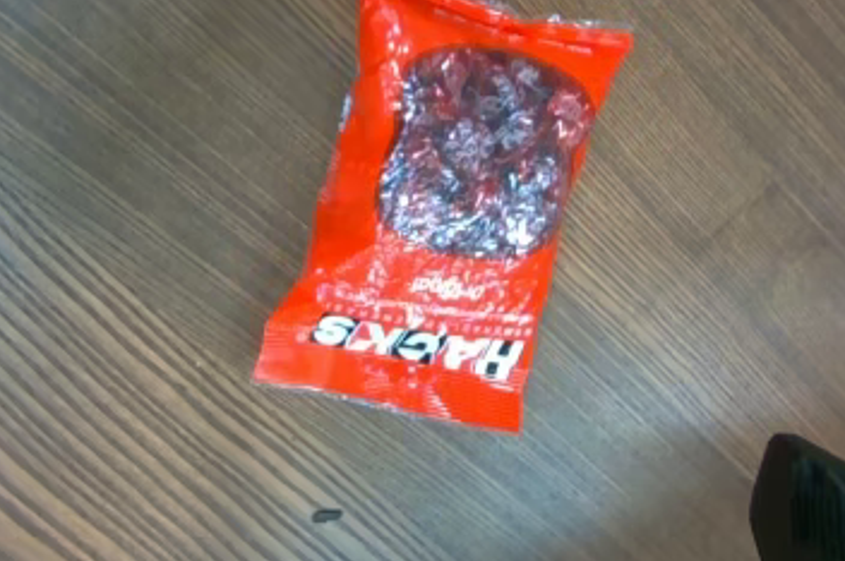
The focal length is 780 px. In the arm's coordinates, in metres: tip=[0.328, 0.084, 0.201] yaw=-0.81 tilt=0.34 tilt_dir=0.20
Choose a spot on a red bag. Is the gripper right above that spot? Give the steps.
Red bag: at (442, 202)
Where the gripper would land: (262, 198)
Gap right in the picture ≈ 0.062 m
Gap up in the picture ≈ 0.003 m
Picture right, in the arm's axes = (cos(yaw), sin(yaw)) = (cos(-0.81), sin(-0.81)) = (0.689, -0.724)
Picture up, in the arm's axes = (-sin(yaw), cos(yaw)) = (0.724, 0.689)
Move = gap right · picture right + gap up · picture up = 0.062 · (0.689, -0.724) + 0.003 · (0.724, 0.689) = (0.045, -0.043) m
Goal = tip + move = (0.328, 0.084) + (0.045, -0.043) = (0.373, 0.041) m
Distance to move = √(0.045² + (-0.043)²) = 0.062 m
Lined up (within 0.02 m)? 0.062 ≥ 0.02, so no
